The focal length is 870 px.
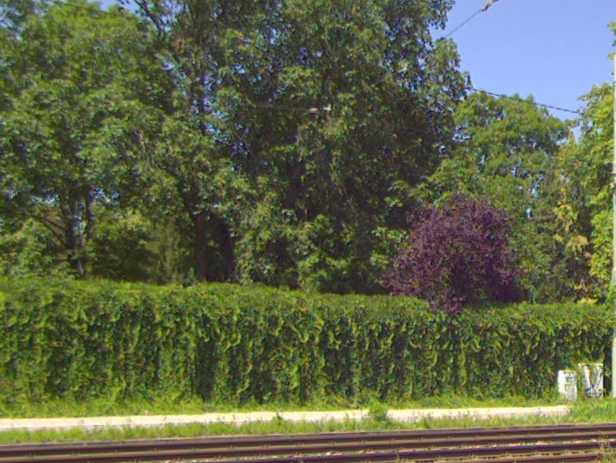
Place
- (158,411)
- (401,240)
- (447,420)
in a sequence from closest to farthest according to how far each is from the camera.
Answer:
(447,420) < (158,411) < (401,240)

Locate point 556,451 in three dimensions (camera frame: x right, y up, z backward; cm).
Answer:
(366, -309, -1228)

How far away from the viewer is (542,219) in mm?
44042

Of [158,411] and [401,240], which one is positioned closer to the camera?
[158,411]

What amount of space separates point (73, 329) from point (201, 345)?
2853mm

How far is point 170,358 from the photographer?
2090 cm

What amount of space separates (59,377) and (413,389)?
886cm

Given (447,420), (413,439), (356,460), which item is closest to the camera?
(356,460)

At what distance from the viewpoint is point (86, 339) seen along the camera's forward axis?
20291 mm

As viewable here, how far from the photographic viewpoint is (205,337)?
21.4 m

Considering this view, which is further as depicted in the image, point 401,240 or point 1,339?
point 401,240

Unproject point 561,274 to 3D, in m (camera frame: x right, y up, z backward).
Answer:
(12.96, -2.02, -43.34)

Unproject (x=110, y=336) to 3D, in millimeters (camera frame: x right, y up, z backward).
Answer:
(-4379, -2329, -20541)

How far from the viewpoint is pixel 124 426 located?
51.5 feet

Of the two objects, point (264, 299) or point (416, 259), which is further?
point (416, 259)

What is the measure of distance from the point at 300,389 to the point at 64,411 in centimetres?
564

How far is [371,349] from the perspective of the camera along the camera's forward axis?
2300cm

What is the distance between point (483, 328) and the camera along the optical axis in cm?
2434

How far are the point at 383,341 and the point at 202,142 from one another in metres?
8.88

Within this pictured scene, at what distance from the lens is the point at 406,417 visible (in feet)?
58.2

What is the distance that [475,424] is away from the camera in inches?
669

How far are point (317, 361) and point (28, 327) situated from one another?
22.2ft

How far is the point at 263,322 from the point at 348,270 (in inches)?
499
